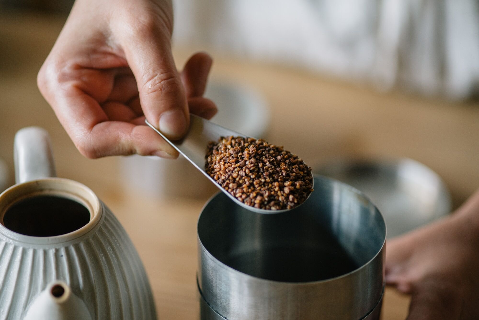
(1) At what distance from the camera does the blurred plate @ 395,190 appear, in millimeters?
Solution: Approx. 543 millimeters.
(2) depth from camera for the metal scoop
(Unit: millimeters)
Solution: Approx. 352 millimeters.
(3) What's the z-distance of the canister interior from the camera, in millimeters?
Solution: Approx. 360 millimeters.
(4) Of point 411,2 and point 65,54, is the latter farther from the camera? Return a boolean.
Solution: False
(5) How far is point 455,135 from me, looking through this camera, in millimeters?
Solution: Approx. 596 millimeters.
(6) Give me the range from the camera to point 439,119. (Unit: millimeters)
Solution: Approx. 621 millimeters.
